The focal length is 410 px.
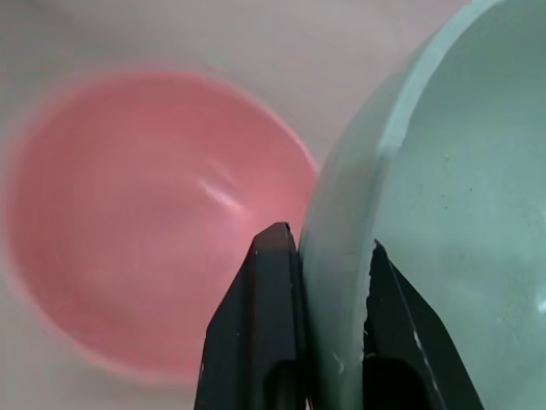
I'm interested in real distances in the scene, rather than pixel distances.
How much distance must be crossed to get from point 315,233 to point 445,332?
0.085 ft

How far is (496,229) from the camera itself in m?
0.142

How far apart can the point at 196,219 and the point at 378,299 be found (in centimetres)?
17.1

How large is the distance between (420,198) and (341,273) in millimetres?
69

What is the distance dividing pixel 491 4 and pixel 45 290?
179 mm

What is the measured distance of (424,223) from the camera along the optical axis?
0.126 metres

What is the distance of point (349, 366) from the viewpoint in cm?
6.2

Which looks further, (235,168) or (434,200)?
(235,168)

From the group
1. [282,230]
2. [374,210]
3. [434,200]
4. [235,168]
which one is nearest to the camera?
[374,210]

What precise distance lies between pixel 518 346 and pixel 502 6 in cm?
12.5

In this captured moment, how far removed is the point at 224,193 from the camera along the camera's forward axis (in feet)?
0.786

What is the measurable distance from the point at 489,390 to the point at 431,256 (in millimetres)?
55

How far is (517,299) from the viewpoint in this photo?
149 millimetres

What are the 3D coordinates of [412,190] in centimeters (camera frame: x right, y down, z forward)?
(4.1, -0.4, 12.1)

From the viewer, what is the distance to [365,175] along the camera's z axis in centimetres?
6.2

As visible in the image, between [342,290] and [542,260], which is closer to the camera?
[342,290]

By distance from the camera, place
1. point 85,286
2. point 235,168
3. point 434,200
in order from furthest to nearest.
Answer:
point 235,168, point 85,286, point 434,200

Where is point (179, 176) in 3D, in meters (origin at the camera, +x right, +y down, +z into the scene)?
(-0.053, -0.016, 0.231)

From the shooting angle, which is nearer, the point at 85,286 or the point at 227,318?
the point at 227,318

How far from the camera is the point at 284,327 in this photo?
0.202 feet

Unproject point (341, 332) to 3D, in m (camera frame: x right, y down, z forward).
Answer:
(0.010, 0.019, 0.063)

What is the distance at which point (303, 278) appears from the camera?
0.074m

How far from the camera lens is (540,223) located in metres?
0.150
